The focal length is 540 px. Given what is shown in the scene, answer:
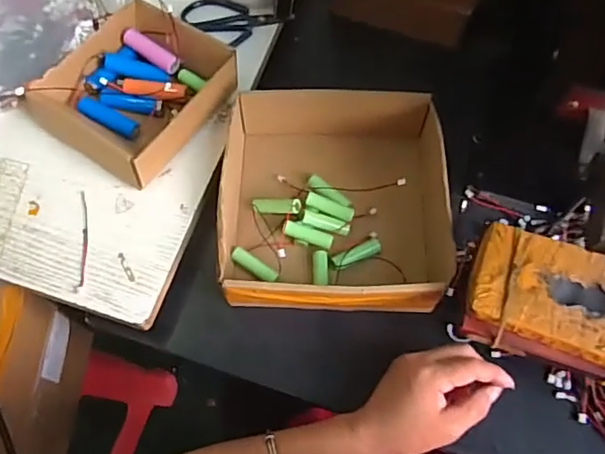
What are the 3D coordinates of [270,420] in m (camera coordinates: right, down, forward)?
(-0.072, 0.428, 1.187)

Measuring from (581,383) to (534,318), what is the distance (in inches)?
4.46

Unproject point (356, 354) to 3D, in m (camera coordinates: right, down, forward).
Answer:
(0.048, 0.115, 0.492)

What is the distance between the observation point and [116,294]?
476mm

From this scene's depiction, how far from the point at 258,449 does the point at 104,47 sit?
1.371 feet

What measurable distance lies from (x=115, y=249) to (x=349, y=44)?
1.376 ft

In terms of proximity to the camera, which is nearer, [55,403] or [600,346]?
[600,346]

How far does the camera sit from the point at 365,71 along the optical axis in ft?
2.410

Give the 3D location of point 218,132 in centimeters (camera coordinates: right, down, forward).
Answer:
(-8.8, -9.8, 56.6)

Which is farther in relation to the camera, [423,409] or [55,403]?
[55,403]

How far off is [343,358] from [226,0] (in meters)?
0.419

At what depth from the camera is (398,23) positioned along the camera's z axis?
2.056 ft

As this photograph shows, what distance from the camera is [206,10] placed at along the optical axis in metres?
0.623

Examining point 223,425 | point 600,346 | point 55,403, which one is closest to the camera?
point 600,346

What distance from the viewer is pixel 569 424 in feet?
1.556

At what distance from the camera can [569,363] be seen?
0.421 m

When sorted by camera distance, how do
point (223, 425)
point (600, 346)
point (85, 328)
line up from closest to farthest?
point (600, 346)
point (85, 328)
point (223, 425)

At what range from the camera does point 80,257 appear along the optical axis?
493 mm

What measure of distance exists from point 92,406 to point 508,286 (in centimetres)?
78.0

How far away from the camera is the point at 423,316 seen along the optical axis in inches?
19.90

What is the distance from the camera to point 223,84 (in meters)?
0.552

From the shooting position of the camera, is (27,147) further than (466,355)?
Yes

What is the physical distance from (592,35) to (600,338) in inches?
8.33
